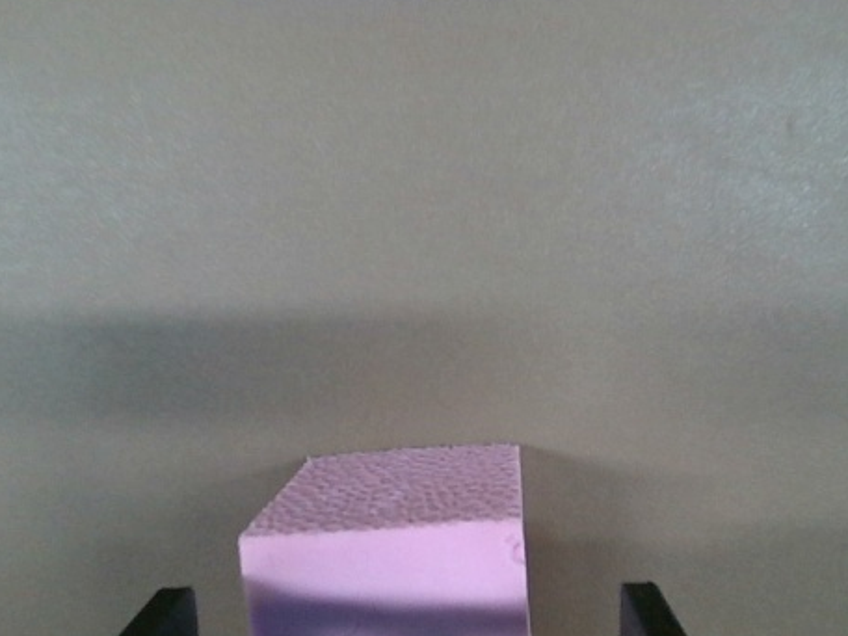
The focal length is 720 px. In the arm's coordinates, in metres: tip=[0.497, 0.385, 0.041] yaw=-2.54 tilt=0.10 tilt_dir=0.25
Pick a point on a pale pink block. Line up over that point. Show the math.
Pale pink block: at (389, 573)
Where the gripper would land: (410, 594)
Error right in the image ≈ 0.000 m
Error up in the image ≈ 0.016 m
Image right, in the arm's axes = (cos(yaw), sin(yaw)) = (cos(-2.54), sin(-2.54)) = (-0.824, -0.566)
Image up, in the arm's axes = (-sin(yaw), cos(yaw)) = (0.566, -0.824)
Move = error right * image right + error up * image up = 0.000 * (-0.824, -0.566) + 0.016 * (0.566, -0.824) = (0.009, -0.013) m
New position = tip + move = (0.497, 0.385) + (0.009, -0.013) = (0.506, 0.372) m
Distance to move = sqrt(0.009^2 + (-0.013)^2) = 0.016 m
Lined up before the move (within 0.02 m)? 0.016 < 0.02, so yes
